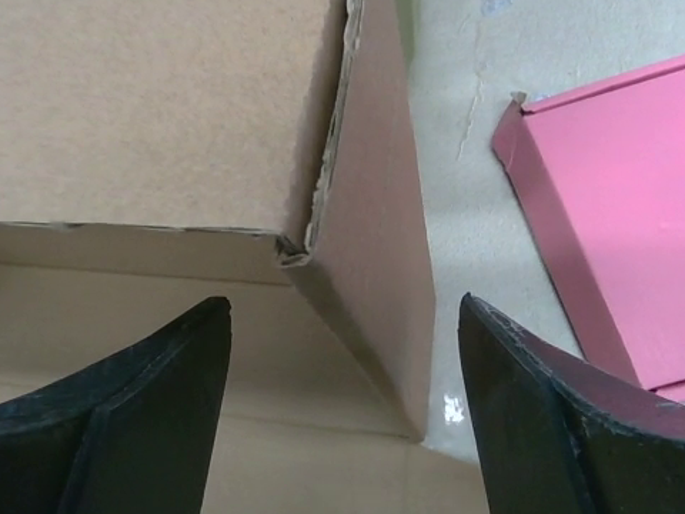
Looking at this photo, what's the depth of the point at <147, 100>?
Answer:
Close to 7.3 centimeters.
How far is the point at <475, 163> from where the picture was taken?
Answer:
It's roughly 26.0 centimeters from the lens.
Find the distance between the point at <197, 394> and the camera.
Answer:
11.8 centimeters or so.
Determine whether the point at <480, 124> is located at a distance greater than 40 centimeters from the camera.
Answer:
no
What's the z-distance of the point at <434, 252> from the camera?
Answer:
The camera is 24.9 centimeters from the point at <434, 252>.
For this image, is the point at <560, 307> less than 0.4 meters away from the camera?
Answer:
yes
